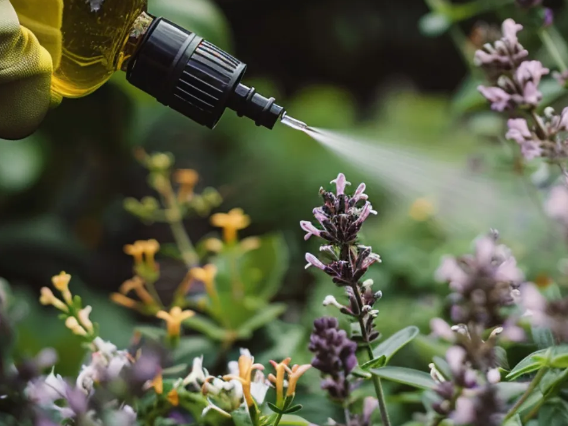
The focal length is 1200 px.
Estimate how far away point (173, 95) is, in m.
0.396
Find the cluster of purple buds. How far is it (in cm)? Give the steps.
Pixel: (333, 356)
Edges: (324, 317), (342, 401)
Apparent span = √((342 − 324)² + (401 − 317)²) = 86 px
Physical span ≈ 2.5 cm
Depth = focal length × physical span ÷ apparent span = 1200 × 2.5 ÷ 86 = 34.9 cm
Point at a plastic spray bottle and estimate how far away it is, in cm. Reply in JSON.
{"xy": [119, 29], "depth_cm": 40.9}
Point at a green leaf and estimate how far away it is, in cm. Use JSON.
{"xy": [191, 13], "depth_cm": 56.1}
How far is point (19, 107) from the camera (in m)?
0.394
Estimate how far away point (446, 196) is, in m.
0.576
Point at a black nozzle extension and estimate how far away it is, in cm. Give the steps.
Pixel: (196, 76)
Edges: (139, 46), (277, 120)
Apparent span = √((277 − 139)² + (120 − 46)²) = 157 px
Physical span ≈ 5.2 cm
Depth = focal length × physical span ÷ apparent span = 1200 × 5.2 ÷ 157 = 39.7 cm
